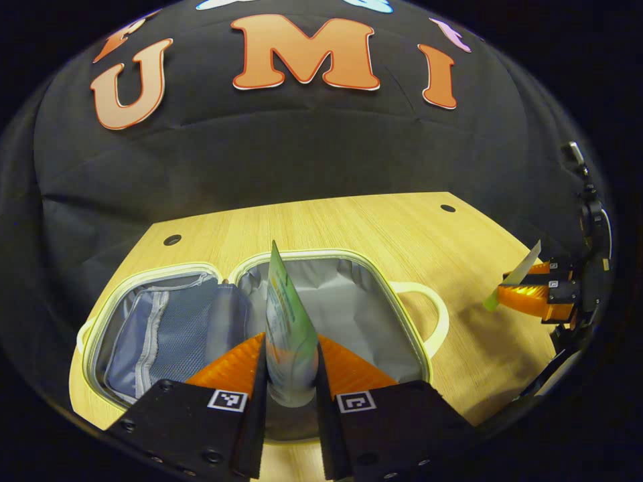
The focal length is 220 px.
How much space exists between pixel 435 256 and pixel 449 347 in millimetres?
248

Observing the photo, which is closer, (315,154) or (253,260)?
(253,260)

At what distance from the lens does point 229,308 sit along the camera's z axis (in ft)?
0.826

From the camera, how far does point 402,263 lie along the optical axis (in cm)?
42.9

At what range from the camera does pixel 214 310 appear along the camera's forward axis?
24.6cm

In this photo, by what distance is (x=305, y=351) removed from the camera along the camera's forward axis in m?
0.099

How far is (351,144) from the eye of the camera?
0.558 meters

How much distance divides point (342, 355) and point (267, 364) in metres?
0.043

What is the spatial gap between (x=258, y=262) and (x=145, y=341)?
0.251 m

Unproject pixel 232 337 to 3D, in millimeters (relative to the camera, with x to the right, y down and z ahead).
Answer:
(-103, 132, 216)

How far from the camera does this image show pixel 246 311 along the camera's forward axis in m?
0.292

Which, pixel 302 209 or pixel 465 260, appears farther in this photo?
pixel 302 209

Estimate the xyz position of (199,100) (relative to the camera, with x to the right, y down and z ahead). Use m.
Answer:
(-0.290, -0.412, 0.365)

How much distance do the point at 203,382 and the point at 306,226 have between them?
516 millimetres

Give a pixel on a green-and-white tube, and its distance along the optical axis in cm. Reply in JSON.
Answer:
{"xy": [286, 321], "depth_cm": 10.6}

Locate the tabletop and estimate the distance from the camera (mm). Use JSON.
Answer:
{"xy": [373, 227], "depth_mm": 553}

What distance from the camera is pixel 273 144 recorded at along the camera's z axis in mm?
516

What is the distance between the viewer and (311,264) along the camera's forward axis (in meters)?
0.357

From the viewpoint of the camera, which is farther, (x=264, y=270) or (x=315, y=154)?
(x=315, y=154)
